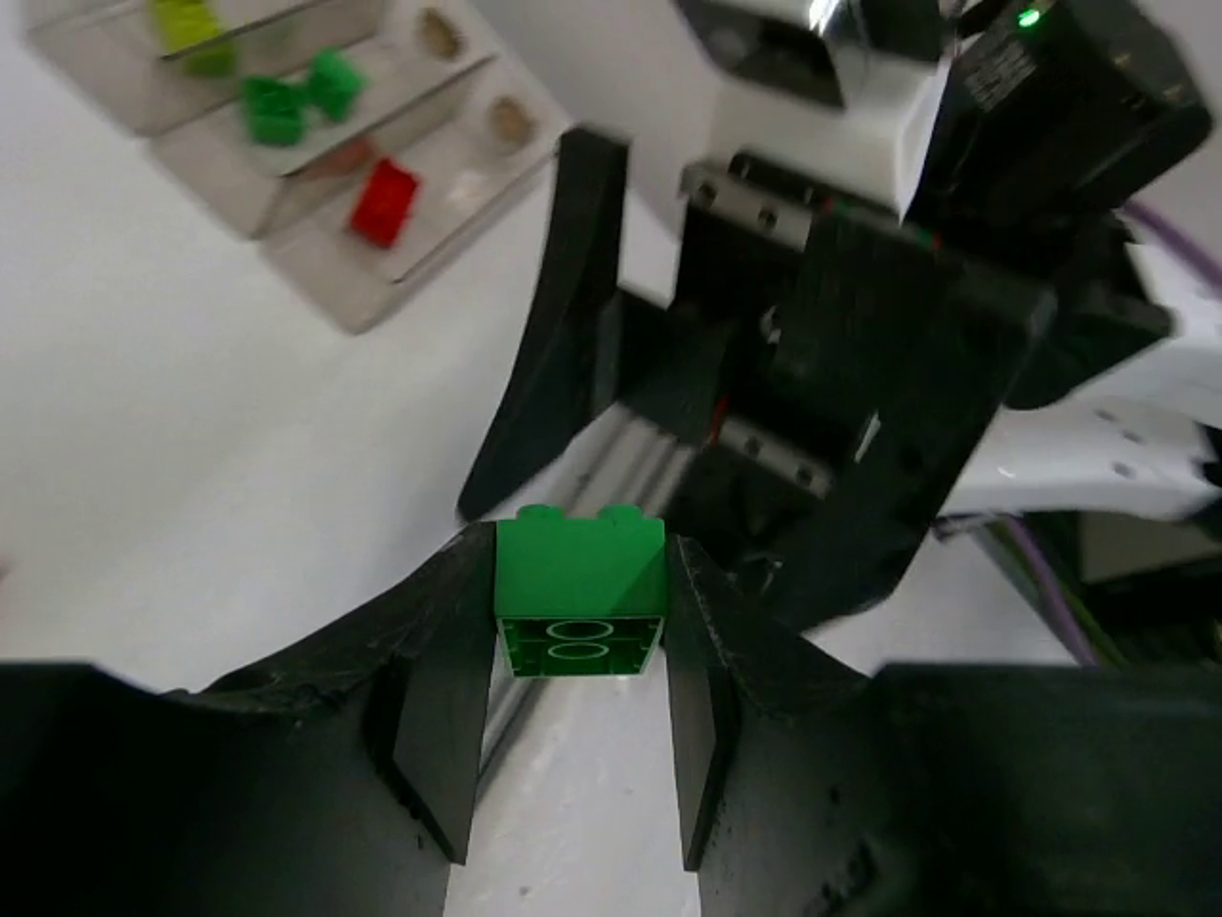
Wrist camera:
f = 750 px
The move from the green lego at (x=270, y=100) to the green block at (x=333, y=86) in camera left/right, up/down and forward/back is 3 cm to the right, 2 cm up and 3 cm forward.
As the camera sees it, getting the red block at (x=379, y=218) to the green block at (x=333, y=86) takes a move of 3 cm to the left, 9 cm up and 1 cm forward.
